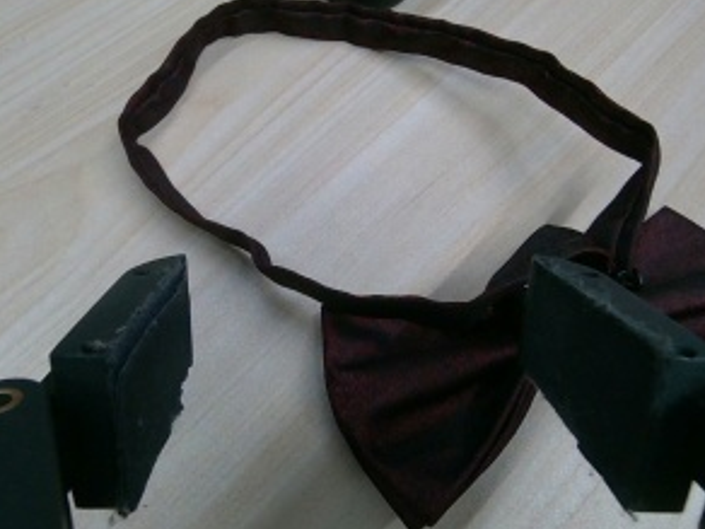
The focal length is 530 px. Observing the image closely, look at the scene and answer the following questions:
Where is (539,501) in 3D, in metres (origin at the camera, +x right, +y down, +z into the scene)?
(0.045, 0.058, 0.132)

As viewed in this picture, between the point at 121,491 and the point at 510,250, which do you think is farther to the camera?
the point at 510,250

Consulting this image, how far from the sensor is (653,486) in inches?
2.83

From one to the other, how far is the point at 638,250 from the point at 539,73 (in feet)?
0.20

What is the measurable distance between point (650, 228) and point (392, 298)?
80 millimetres

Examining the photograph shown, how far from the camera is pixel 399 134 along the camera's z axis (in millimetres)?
178

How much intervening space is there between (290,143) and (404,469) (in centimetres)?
10.7

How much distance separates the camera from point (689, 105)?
190 millimetres

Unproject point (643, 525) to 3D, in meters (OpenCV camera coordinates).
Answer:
(0.069, 0.063, 0.131)

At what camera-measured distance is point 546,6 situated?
20.9cm

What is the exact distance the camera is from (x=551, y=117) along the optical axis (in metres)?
0.18

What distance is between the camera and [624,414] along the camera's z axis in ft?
0.24

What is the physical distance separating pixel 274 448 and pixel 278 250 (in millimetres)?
57

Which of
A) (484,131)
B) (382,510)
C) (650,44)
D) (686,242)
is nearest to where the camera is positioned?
(382,510)

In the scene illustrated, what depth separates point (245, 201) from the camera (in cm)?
16.4

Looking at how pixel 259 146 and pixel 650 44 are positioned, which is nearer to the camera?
pixel 259 146

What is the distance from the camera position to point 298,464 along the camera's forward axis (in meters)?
0.13
